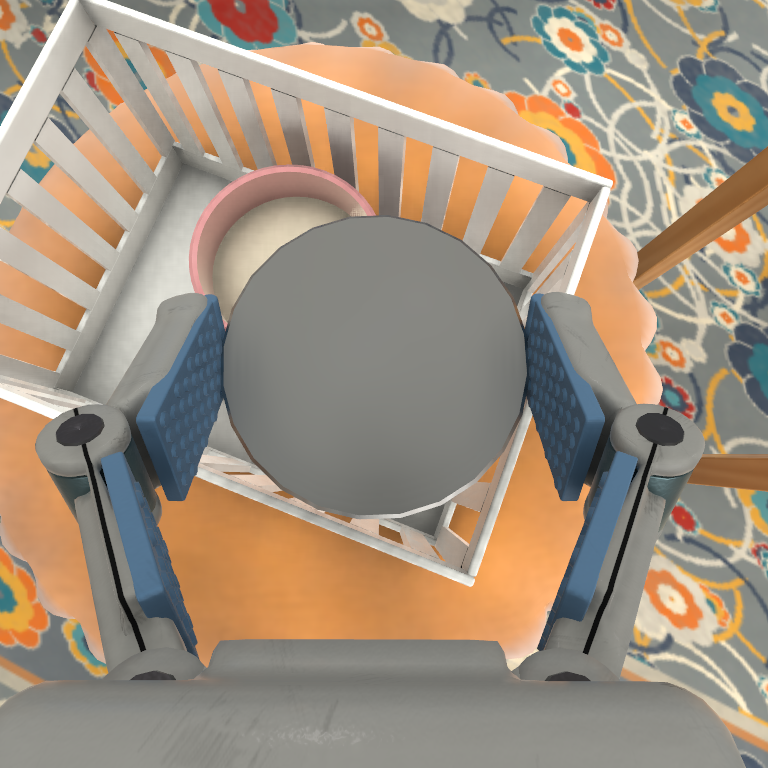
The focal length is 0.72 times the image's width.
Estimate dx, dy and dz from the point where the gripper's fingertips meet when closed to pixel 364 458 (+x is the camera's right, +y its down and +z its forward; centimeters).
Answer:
(-0.2, 2.5, -0.4)

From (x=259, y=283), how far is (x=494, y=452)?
7.1 centimetres

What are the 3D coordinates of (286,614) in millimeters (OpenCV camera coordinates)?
(-48, 114, 278)

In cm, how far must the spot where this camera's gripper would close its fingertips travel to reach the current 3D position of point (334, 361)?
1.0

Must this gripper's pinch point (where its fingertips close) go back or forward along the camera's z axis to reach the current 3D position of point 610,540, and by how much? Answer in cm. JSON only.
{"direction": "back", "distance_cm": 5.5}

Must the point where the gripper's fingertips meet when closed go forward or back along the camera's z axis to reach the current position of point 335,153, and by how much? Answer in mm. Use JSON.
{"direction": "forward", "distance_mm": 97}

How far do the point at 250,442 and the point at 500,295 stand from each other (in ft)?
0.231

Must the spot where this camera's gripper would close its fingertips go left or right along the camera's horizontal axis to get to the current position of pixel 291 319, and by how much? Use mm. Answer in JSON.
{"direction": "left", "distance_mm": 20}

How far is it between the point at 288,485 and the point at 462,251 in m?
0.071

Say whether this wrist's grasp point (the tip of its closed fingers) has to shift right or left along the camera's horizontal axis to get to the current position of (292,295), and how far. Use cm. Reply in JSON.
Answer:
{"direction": "left", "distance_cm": 2.0}

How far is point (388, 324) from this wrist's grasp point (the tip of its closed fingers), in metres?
0.008

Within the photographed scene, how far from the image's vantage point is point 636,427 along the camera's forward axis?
0.097m

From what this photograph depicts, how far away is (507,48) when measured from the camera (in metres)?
0.809

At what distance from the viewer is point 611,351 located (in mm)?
297

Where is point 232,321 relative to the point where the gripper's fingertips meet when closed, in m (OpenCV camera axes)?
(-0.035, -0.008, 0.002)

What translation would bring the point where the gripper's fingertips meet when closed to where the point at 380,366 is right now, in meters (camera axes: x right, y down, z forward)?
(0.002, 0.003, 0.000)

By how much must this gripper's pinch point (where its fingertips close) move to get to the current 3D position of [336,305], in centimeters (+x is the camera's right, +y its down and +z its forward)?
(-0.9, -1.2, 0.2)

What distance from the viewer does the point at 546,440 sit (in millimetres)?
125

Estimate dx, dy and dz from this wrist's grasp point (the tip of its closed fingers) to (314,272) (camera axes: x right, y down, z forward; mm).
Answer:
(-15, -20, 4)

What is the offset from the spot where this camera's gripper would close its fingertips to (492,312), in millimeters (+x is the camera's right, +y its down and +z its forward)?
(29, -10, 1)
